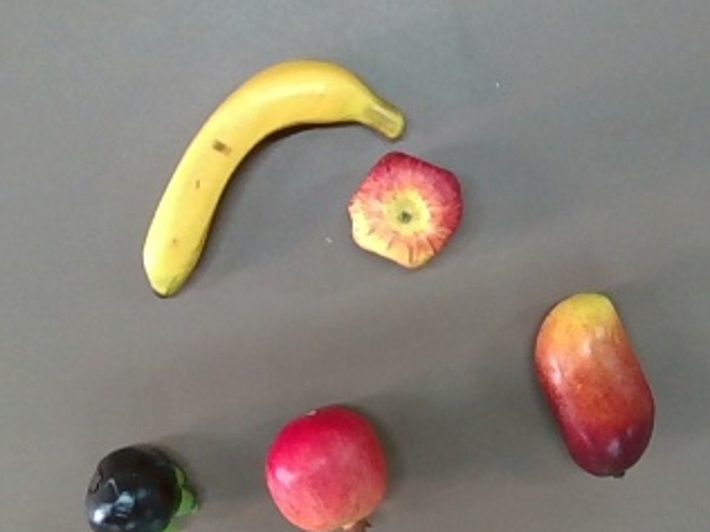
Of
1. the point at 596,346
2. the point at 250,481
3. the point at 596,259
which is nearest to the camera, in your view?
the point at 596,346

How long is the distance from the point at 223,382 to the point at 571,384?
23.0 centimetres

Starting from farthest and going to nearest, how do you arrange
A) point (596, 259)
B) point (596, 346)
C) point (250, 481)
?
point (250, 481)
point (596, 259)
point (596, 346)

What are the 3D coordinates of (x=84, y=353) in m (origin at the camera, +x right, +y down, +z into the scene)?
(-0.181, 0.059, 0.590)

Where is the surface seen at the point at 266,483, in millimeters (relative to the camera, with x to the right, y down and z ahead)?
(-61, 152, 602)

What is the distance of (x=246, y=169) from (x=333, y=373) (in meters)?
0.15

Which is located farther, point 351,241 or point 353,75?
point 351,241

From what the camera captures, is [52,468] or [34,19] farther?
[52,468]

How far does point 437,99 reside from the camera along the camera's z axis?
551 millimetres

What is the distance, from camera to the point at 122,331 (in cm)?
58.6

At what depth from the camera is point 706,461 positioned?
0.59 m

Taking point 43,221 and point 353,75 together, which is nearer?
point 353,75

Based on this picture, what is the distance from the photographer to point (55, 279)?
1.909 feet

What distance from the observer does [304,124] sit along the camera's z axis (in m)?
0.56

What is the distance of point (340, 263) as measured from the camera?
57.2 centimetres

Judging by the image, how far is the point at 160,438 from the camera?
0.60m

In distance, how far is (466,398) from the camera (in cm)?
58.5

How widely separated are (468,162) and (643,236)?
12.4 centimetres

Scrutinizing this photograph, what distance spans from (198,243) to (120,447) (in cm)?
16.0

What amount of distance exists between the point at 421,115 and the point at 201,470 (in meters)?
0.28

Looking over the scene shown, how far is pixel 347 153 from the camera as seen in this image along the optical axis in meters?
0.56

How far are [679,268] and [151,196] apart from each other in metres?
0.35

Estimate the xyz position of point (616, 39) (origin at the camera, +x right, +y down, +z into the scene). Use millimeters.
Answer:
(162, -140, 538)
